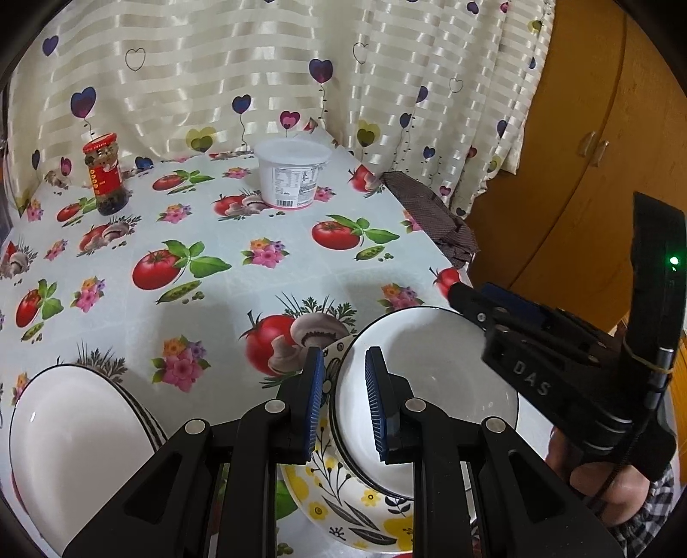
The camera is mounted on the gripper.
Q: For this photo, is the spot at 551,165 or the spot at 461,364 closer to the camera?
A: When the spot at 551,165 and the spot at 461,364 are compared by distance to the camera, the closer is the spot at 461,364.
Q: For this photo, is the spot at 134,209 or the spot at 523,413 closer to the camera?
A: When the spot at 134,209 and the spot at 523,413 are compared by distance to the camera, the closer is the spot at 523,413.
Q: For this photo, is the spot at 347,99 or the spot at 378,417 closer to the camera?
A: When the spot at 347,99 and the spot at 378,417 are compared by distance to the camera, the closer is the spot at 378,417.
Q: distance from camera to the spot at 334,83?
A: From the viewpoint of this photo, the spot at 334,83 is 46.5 centimetres away.
